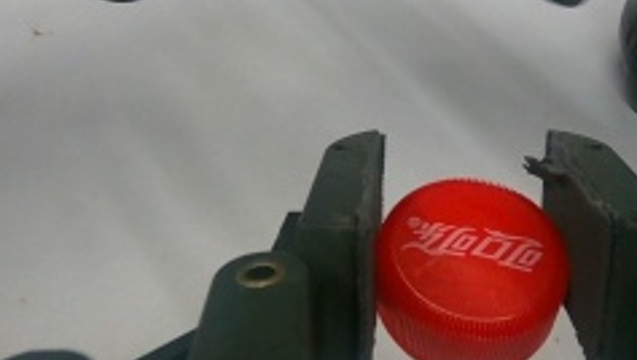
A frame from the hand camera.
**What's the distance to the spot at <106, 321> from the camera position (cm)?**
about 20.6 centimetres

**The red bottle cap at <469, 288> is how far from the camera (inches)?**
about 2.8 inches

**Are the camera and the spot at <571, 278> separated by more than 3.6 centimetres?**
yes

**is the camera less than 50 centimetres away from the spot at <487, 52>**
yes

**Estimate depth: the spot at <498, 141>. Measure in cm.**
about 20.6 centimetres

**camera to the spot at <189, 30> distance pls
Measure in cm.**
about 26.8 centimetres

